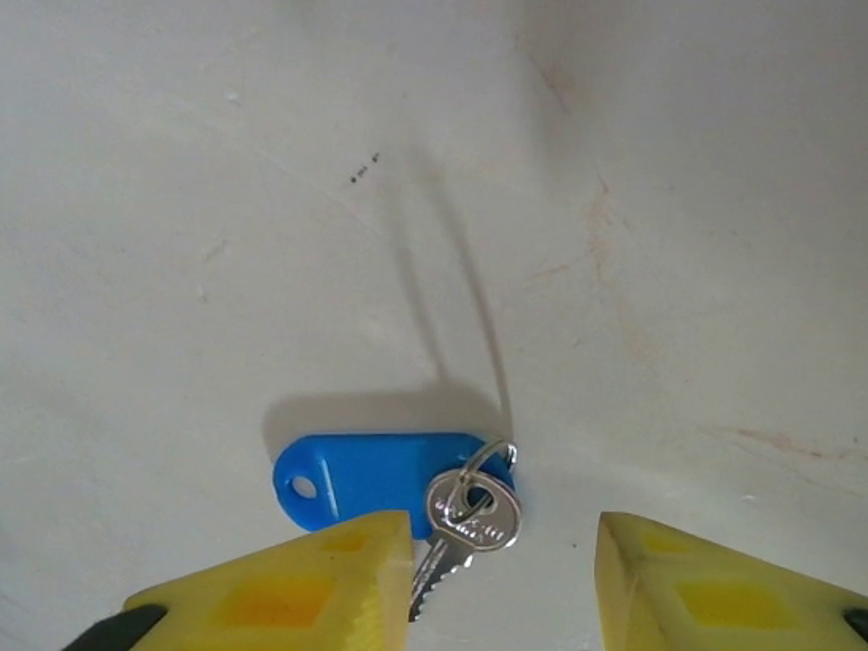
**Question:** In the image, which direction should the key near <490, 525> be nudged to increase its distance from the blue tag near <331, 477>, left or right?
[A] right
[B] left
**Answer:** [A]

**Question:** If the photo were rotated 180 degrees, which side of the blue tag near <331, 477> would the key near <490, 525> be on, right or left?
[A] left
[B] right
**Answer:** [A]

